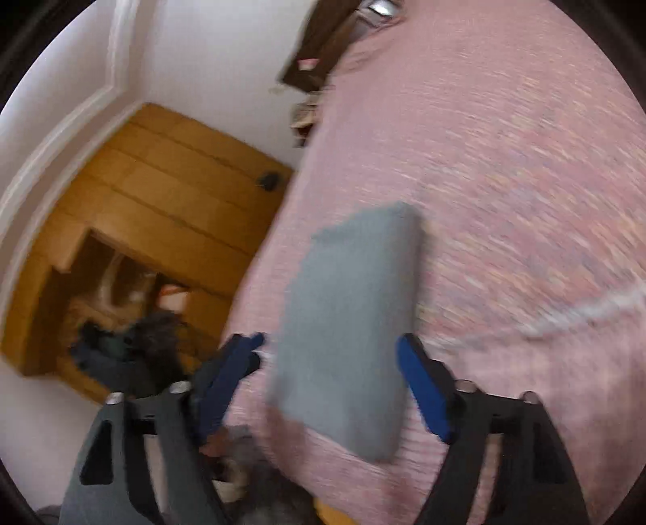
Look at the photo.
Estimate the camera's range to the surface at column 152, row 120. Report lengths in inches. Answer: ~71.1 in
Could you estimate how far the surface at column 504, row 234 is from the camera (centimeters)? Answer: ~17.0 cm
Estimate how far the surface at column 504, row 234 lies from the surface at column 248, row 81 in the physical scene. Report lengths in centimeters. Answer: ~232.2 cm
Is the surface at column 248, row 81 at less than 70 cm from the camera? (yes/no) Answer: No
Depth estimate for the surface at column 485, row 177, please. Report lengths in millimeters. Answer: ~202 mm
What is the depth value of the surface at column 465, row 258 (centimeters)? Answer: ~20.2 cm
